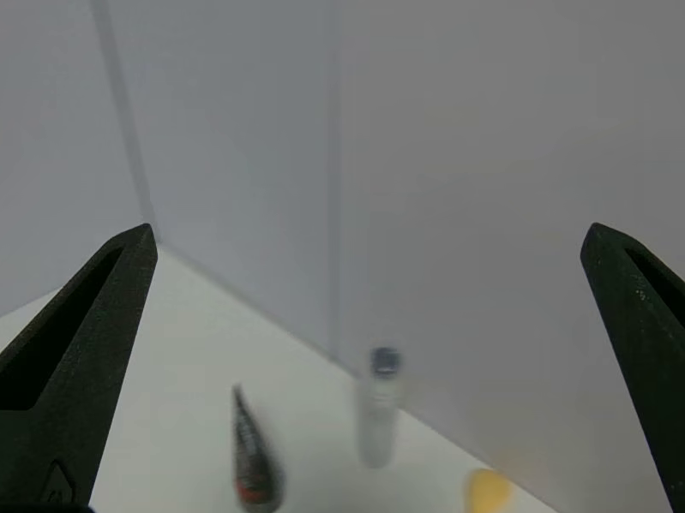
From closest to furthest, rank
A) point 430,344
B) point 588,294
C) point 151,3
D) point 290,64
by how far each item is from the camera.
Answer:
point 588,294 → point 290,64 → point 430,344 → point 151,3

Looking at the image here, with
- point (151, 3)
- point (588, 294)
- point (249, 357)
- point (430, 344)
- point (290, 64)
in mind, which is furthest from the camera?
point (249, 357)

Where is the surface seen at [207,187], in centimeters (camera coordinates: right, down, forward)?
(-17.6, -9.0, 72.0)

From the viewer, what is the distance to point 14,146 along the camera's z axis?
2.210 ft

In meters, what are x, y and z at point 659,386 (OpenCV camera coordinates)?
(0.051, 0.021, 0.090)

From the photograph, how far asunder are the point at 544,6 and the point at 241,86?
327 mm

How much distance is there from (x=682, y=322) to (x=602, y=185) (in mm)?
310

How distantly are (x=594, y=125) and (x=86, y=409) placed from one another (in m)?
0.359

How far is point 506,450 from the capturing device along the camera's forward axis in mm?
562

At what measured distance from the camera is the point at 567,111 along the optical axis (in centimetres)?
36.8

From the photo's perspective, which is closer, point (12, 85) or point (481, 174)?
point (481, 174)

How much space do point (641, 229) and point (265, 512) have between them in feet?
1.357

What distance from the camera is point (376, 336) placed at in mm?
623

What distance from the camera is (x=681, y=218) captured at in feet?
1.154

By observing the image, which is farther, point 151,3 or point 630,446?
point 151,3

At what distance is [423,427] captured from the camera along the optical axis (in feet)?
2.066

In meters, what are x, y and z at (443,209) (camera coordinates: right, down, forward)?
(0.085, -0.040, 0.474)

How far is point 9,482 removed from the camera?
0.061 meters

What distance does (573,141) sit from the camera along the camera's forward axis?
375mm

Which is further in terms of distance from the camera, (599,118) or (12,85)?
(12,85)

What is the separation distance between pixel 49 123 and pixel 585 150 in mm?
635

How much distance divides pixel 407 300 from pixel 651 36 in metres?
0.312

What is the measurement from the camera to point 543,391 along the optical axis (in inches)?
19.45
